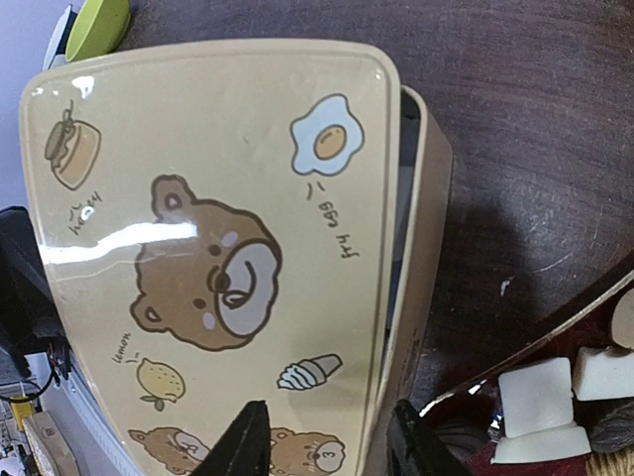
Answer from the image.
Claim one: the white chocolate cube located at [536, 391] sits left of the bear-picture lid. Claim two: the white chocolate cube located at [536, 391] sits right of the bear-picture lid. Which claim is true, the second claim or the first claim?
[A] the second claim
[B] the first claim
A
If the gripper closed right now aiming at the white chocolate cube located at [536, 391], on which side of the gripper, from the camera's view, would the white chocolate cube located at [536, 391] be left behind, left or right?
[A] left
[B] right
B
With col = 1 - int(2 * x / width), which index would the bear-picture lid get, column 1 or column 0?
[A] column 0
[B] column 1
B
